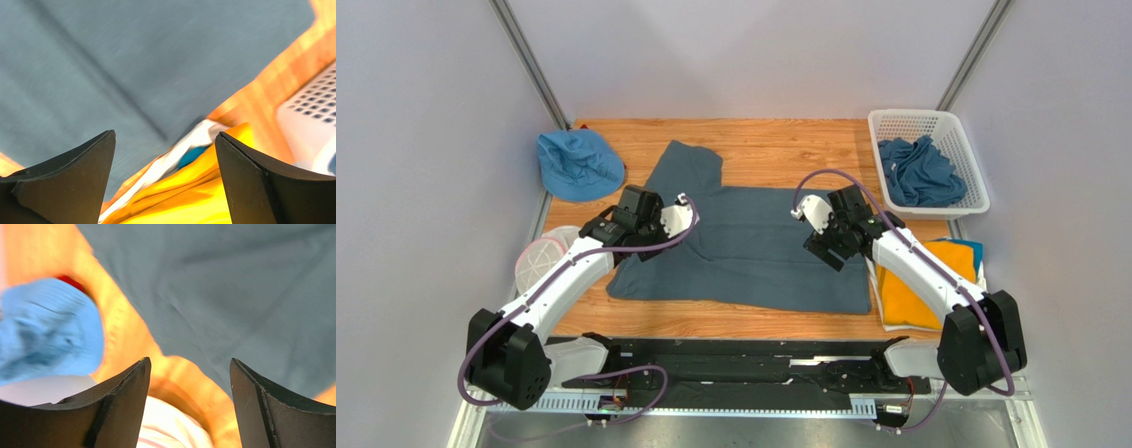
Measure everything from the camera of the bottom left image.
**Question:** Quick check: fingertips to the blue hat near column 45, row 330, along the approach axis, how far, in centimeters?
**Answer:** Roughly 14.2 centimeters

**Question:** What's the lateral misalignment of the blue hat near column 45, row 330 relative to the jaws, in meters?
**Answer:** 0.246 meters to the left

